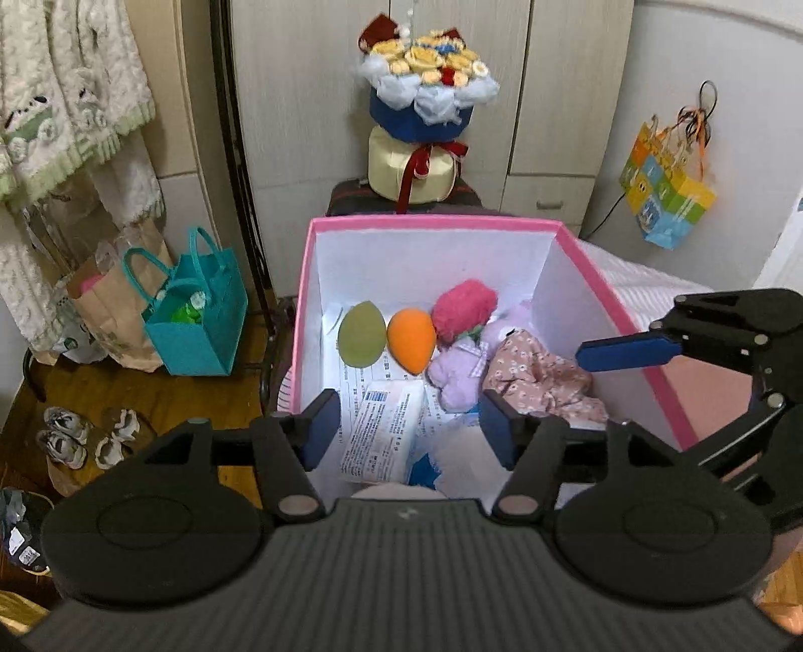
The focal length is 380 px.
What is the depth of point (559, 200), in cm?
111.1
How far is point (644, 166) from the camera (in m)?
0.747
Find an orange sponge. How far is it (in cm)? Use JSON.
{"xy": [411, 331], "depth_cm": 29.4}
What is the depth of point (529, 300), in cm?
34.4
